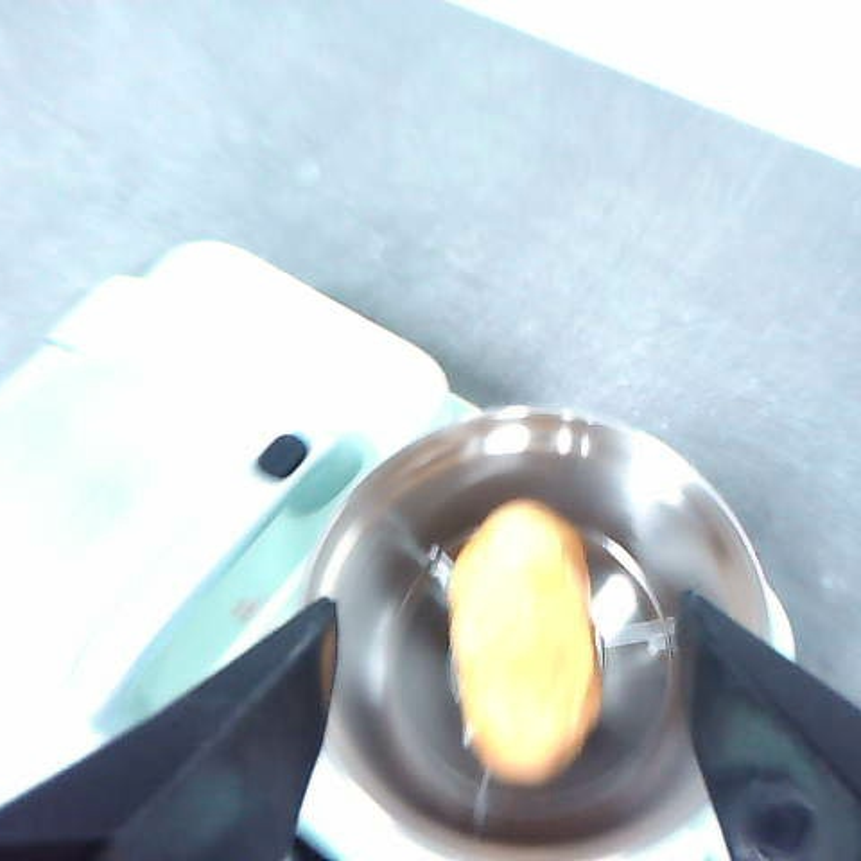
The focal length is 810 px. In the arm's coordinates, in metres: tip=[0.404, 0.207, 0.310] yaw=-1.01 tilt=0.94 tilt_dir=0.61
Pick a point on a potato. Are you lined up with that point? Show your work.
Potato: pixel (521, 635)
Where the gripper would land if lowered straight down: (543, 836)
Error right in the picture ≈ -0.003 m
Error up in the picture ≈ 0.043 m
Picture right, in the arm's axes = (cos(yaw), sin(yaw)) = (cos(-1.01), sin(-1.01)) = (0.532, -0.847)
Picture up, in the arm's axes = (-sin(yaw), cos(yaw)) = (0.847, 0.532)
Move = error right × picture right + error up × picture up = -0.003 × (0.532, -0.847) + 0.043 × (0.847, 0.532) = (0.035, 0.025) m
New position = tip + move = (0.404, 0.207) + (0.035, 0.025) = (0.439, 0.232) m
Distance to move = √(0.035² + 0.025²) = 0.043 m
Lined up (within 0.02 m)? 0.043 ≥ 0.02, so no
